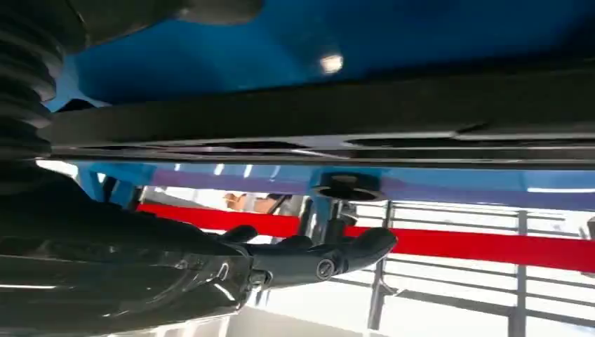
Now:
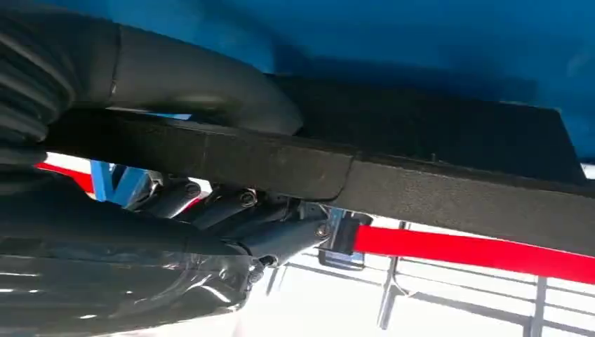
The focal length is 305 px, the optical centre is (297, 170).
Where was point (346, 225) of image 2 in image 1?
[335, 225]
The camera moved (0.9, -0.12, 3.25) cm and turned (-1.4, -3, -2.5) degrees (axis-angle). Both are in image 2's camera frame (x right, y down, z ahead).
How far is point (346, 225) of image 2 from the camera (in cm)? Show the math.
In image 1: (335, 225)
Lens distortion: small
Corrected for the turn = (335, 225) rotated by (1.4, 3, 2.5) degrees = (349, 220)
Parallax in y = 220 - 225 = -5 px, too small to triangulate
Depth ~ 41.8 cm
